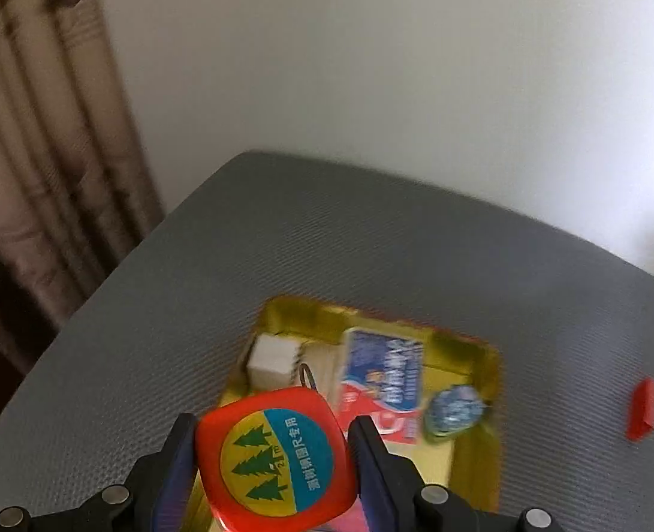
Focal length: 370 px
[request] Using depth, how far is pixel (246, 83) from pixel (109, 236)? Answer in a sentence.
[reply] The distance separating pixel (246, 83) and pixel (109, 236) is roughly 41.8cm.
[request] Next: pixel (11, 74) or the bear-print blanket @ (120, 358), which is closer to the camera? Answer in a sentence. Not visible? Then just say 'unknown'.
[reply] unknown
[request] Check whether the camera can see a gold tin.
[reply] Yes.
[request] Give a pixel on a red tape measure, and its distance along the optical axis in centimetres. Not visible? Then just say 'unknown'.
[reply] (276, 465), 8.8cm
